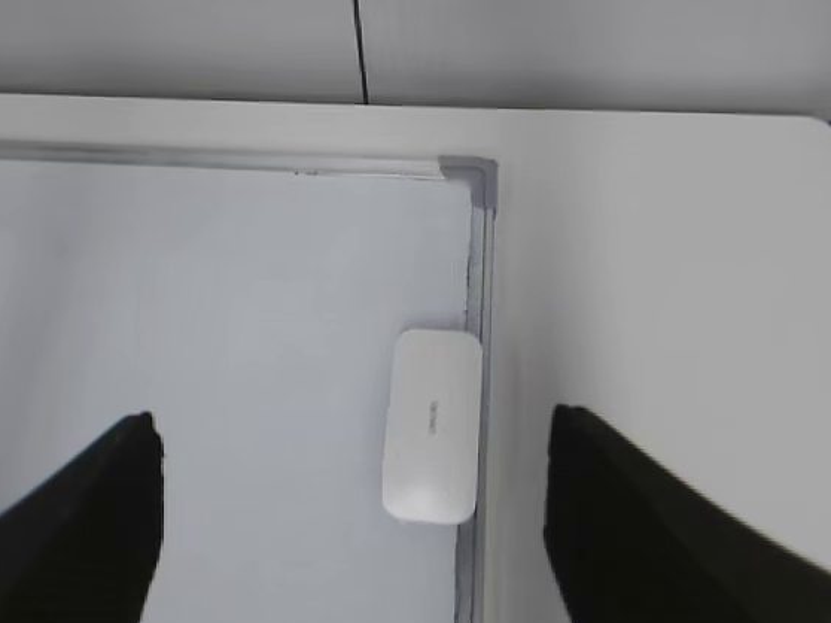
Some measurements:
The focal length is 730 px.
1. How far forward of the tool tip is the eraser seen at column 432, row 425, along the tool axis (centimeters)?
32.5 centimetres
2. Is the eraser seen at column 432, row 425 to the gripper's left or to its right?
Right
